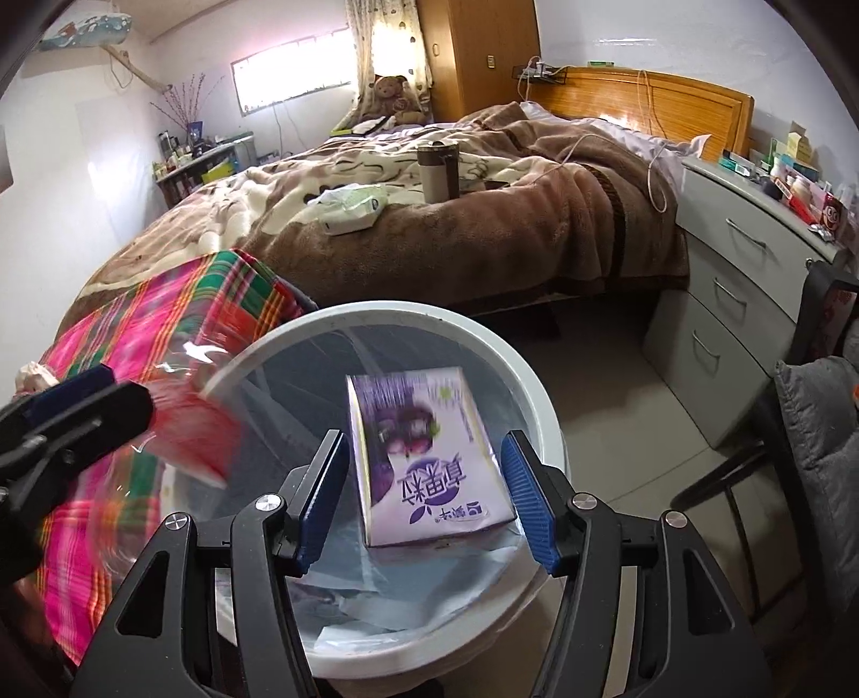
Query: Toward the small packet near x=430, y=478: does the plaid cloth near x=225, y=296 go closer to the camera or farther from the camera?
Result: closer
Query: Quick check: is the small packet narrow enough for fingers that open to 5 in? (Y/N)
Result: Y
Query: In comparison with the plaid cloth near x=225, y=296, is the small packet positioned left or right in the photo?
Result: right
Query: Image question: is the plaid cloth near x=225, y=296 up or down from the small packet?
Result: up
